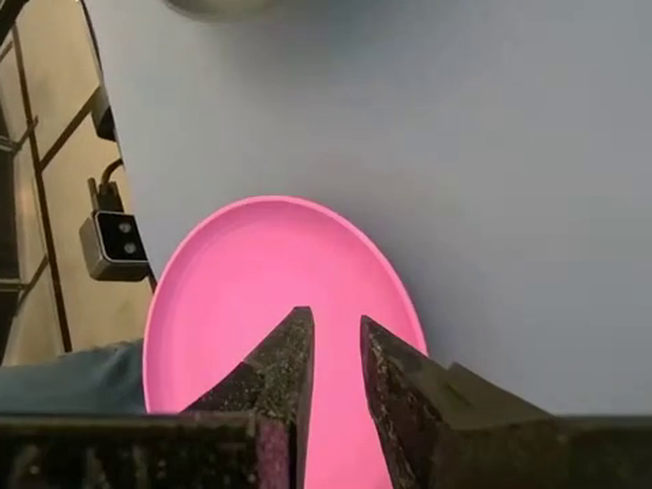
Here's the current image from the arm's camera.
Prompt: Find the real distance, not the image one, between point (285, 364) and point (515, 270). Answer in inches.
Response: The distance is about 6.4 in.

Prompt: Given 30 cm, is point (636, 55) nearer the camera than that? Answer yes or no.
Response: Yes.

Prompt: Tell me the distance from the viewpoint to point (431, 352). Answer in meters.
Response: Roughly 0.221 m from the viewpoint.

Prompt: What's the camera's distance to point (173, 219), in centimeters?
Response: About 31.4 cm.

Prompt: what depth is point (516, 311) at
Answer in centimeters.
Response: It's roughly 20.5 cm from the lens.

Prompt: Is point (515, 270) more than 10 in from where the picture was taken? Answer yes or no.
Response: No.

